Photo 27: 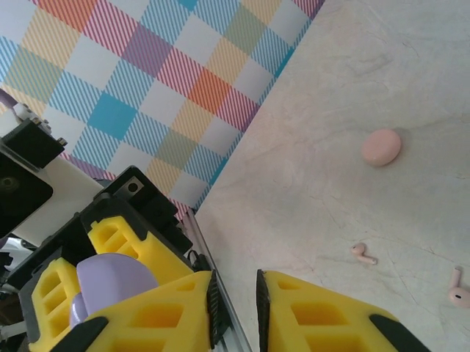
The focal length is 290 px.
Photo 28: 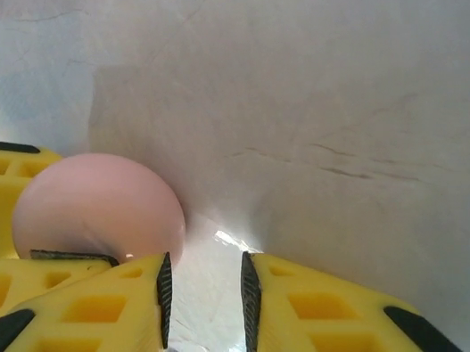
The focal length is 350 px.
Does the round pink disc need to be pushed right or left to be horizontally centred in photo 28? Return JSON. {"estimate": "right"}
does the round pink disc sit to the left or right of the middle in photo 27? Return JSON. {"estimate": "right"}
